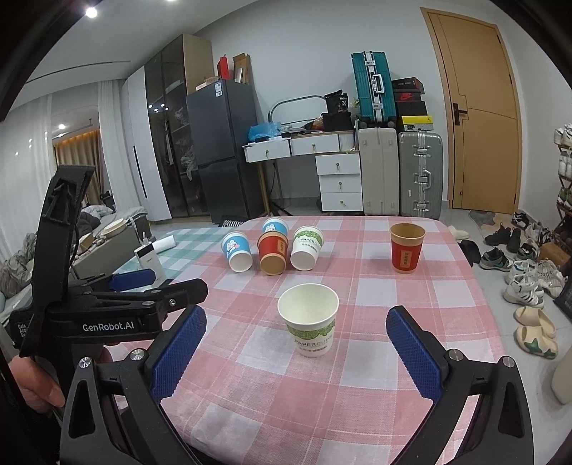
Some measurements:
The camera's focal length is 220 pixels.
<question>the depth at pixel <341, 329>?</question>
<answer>~0.318 m</answer>
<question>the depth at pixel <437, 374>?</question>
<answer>~0.058 m</answer>
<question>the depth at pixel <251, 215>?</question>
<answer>~2.189 m</answer>
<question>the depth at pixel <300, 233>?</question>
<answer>~0.501 m</answer>
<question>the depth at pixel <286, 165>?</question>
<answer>~2.273 m</answer>
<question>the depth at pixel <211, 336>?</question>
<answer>~0.335 m</answer>
